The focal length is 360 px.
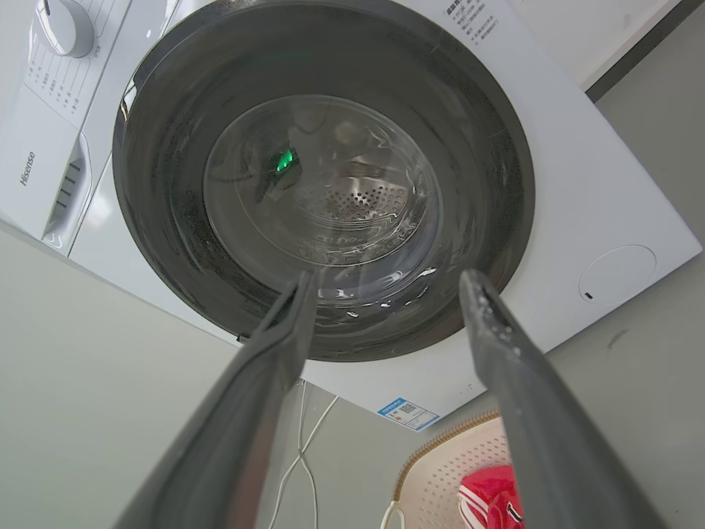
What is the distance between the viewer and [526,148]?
350 millimetres

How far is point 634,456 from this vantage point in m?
0.446

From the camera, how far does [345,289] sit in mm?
561

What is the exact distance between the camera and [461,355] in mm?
619

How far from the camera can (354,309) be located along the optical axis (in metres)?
0.556
